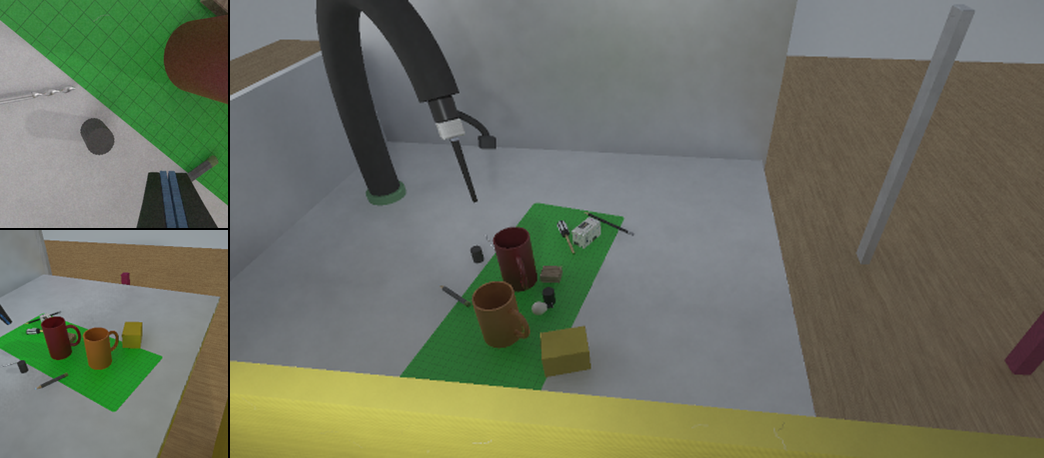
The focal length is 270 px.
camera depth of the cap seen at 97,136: 208 mm
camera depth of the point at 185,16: 235 mm
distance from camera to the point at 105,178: 253 mm
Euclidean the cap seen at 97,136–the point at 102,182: 65 mm
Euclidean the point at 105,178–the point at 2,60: 133 mm
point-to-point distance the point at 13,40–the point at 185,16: 146 mm
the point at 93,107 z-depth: 234 mm
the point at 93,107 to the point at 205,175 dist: 145 mm
